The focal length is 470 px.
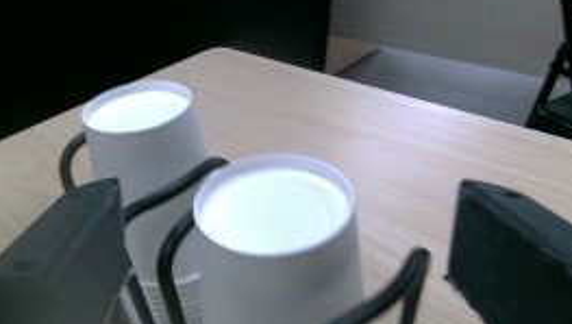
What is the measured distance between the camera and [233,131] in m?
0.50

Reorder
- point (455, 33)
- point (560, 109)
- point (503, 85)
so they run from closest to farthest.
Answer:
point (560, 109) < point (455, 33) < point (503, 85)

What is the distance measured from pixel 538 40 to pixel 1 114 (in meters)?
1.43

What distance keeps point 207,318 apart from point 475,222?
0.370 ft

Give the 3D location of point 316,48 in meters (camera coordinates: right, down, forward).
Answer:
(0.091, -0.349, 1.489)

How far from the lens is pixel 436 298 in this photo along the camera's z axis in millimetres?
309

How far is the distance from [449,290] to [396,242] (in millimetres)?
52

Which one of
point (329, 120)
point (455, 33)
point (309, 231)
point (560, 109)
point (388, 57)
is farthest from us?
point (388, 57)

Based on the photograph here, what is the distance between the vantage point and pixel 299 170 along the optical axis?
0.17 m

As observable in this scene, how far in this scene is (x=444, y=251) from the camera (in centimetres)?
34.4

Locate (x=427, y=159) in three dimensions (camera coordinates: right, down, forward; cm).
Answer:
(12.7, -0.2, 44.0)

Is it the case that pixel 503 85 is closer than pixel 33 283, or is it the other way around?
pixel 33 283

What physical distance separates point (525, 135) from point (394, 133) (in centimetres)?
11.9

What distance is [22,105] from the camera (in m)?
0.87

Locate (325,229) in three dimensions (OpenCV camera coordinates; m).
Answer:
(0.012, 0.020, 0.144)

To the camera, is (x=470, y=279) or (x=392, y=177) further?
(x=392, y=177)

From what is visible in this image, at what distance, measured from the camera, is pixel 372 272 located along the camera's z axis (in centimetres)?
33.0

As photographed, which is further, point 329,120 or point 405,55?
point 405,55

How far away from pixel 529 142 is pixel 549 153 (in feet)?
0.07

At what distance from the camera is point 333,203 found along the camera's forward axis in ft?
0.51

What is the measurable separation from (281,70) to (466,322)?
1.370 feet

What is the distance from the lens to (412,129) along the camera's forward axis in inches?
19.18

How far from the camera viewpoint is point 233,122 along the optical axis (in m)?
0.52
